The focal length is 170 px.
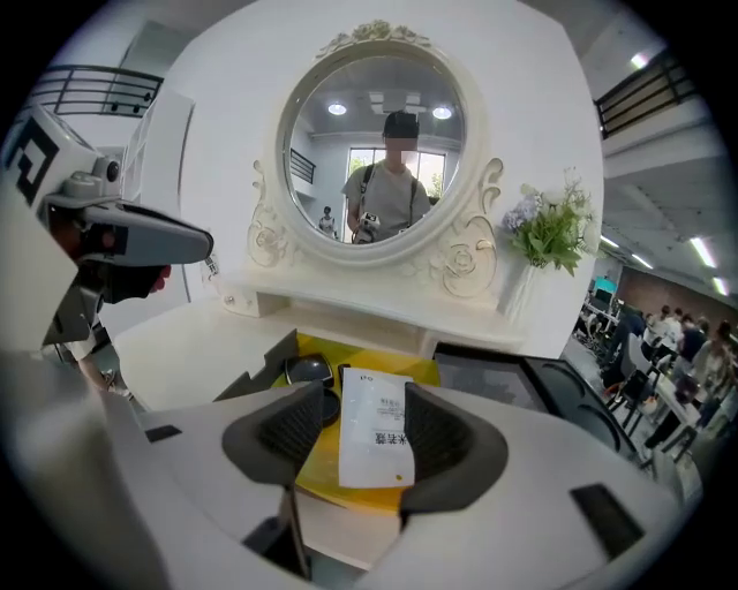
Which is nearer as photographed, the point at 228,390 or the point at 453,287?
the point at 228,390

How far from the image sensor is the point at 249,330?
0.35 metres

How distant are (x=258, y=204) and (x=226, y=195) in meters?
0.17

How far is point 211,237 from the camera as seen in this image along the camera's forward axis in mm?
117

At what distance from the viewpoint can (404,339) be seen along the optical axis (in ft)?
1.24

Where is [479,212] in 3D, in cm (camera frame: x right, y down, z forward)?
(23.4, -17.5, 29.6)

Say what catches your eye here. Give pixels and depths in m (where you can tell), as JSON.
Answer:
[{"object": "black box", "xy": [496, 375], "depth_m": 0.198}, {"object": "square dark compact", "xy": [308, 372], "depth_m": 0.230}, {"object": "white sachet", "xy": [377, 428]}, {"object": "yellow-lined tray", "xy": [321, 460]}]

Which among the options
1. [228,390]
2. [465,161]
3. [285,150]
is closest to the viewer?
[228,390]

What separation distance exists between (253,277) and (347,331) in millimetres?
296

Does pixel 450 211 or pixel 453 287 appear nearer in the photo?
pixel 450 211

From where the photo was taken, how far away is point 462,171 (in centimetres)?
27.3

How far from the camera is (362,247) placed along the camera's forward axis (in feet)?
1.26

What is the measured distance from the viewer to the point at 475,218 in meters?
0.30

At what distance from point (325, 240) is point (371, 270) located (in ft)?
0.45

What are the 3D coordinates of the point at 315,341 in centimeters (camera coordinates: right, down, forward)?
(-8.0, 7.1, 27.6)

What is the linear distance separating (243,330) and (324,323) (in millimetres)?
189

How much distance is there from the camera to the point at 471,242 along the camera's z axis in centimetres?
32.2

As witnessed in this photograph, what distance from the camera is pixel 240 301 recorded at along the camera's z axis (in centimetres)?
38.7
